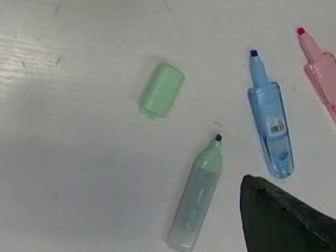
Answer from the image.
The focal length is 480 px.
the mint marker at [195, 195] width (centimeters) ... 2.6
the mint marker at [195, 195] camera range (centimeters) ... 40.4
